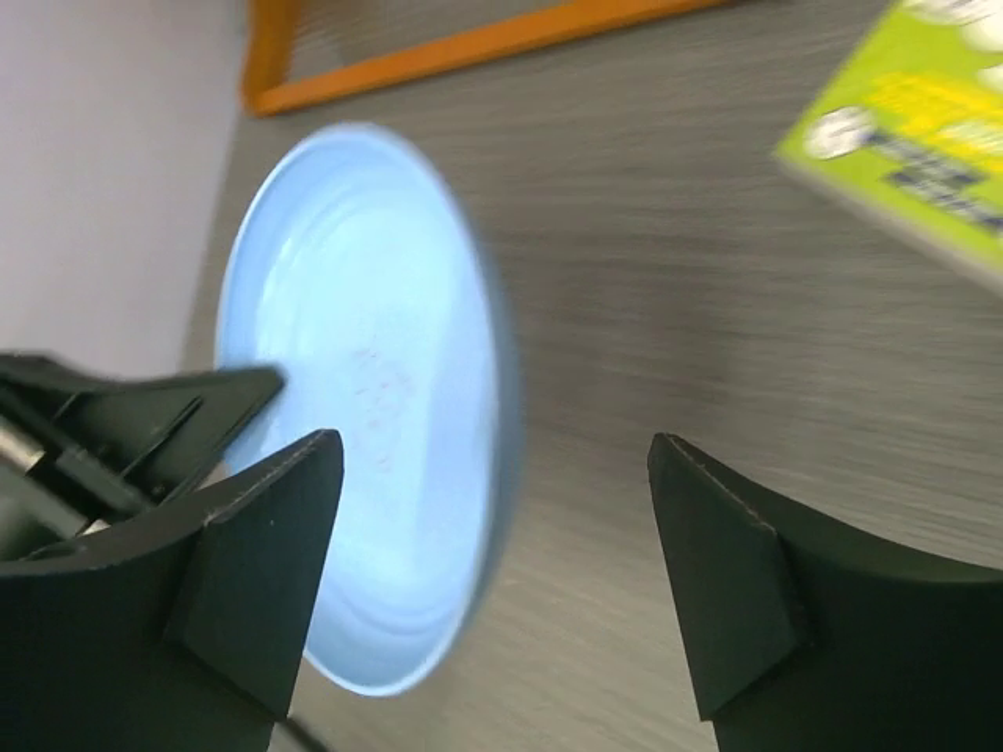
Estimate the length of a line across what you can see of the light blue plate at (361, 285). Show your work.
Physical span ≈ 18.6 cm
Opposite edges: (341, 125), (403, 690)
Span in pixels = √((403 − 341)² + (690 − 125)²) = 568 px
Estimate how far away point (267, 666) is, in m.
0.105
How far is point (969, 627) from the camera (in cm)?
4.9
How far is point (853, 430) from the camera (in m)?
0.272
